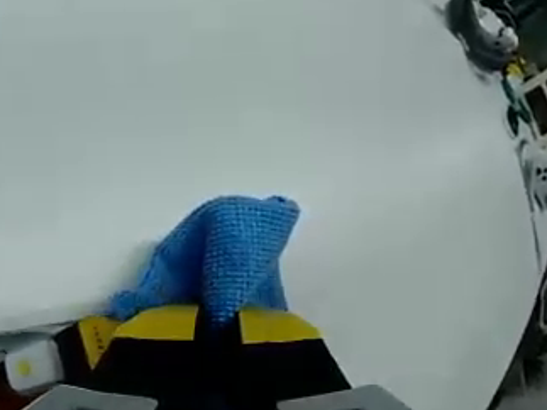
<question>Work out how far the surface at (251, 5) is from the camera's viewpoint. (in centimetres) No need to be exact.</question>
<answer>~22cm</answer>
<question>Check: the surface at (44, 309) nearer than 20cm to camera?</question>
<answer>yes</answer>
<question>From the camera's point of view, is the surface at (298, 66) or the surface at (466, 270) farther away?</question>
<answer>the surface at (466, 270)</answer>
<question>How far is the surface at (281, 326) from me, looking through this camera in centimetres? No need to be exact.</question>
<answer>~10cm</answer>
<question>What is the depth value of the surface at (39, 299) in centimetres? No need to be exact.</question>
<answer>~10cm</answer>
<question>Please tell me the depth of the surface at (317, 21) as seen from the camera. (in centimetres) No need to be exact.</question>
<answer>~27cm</answer>
